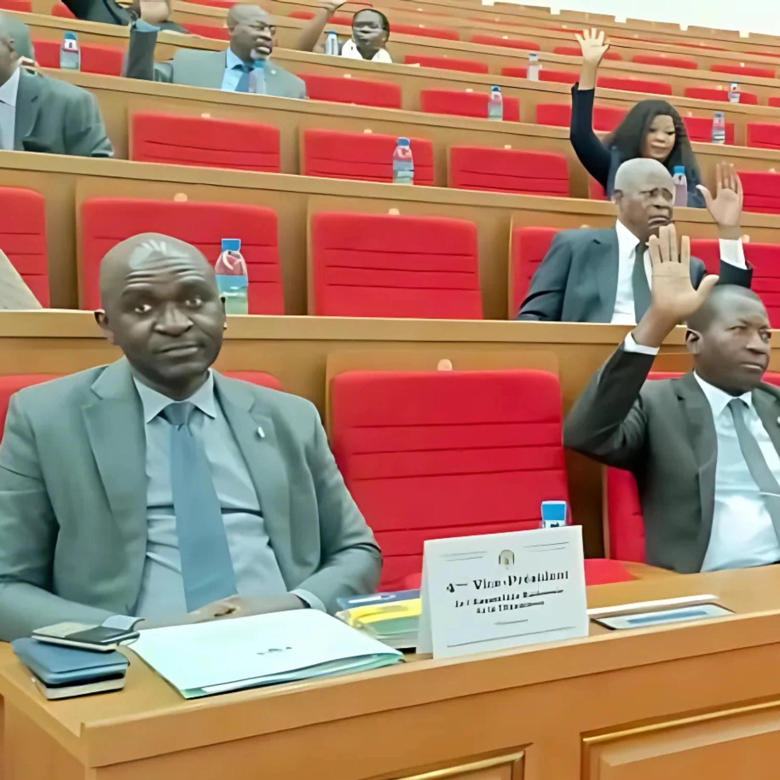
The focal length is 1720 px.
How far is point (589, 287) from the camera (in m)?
5.17
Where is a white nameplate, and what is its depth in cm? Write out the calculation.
Position in the image: (501, 592)
Edge pixels: (422, 609), (583, 573)
Apparent span = √((583 - 422)² + (609 - 573)²) = 165 px
Actual span ≈ 25.7 cm
Distance = focal length × actual span / apparent span = 1720 × 25.7 / 165 = 267.9 cm
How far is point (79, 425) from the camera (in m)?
3.18
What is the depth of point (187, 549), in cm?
325.1
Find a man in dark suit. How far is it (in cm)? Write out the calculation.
Position in the image: (708, 432)
Edge pixels: (650, 241), (765, 562)
Apparent span = √((765 - 650)² + (562 - 241)²) = 341 px
Actual span ≈ 79.8 cm
Distance = focal length × actual span / apparent span = 1720 × 79.8 / 341 = 402.5 cm
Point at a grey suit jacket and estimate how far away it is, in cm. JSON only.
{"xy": [690, 452], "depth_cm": 399.8}
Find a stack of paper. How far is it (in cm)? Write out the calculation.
Position in the image: (258, 651)
Edge pixels: (141, 656), (402, 653)
Apparent span = √((402 - 141)² + (656 - 653)²) = 261 px
Actual span ≈ 39.6 cm
Distance = focal length × actual span / apparent span = 1720 × 39.6 / 261 = 261.0 cm
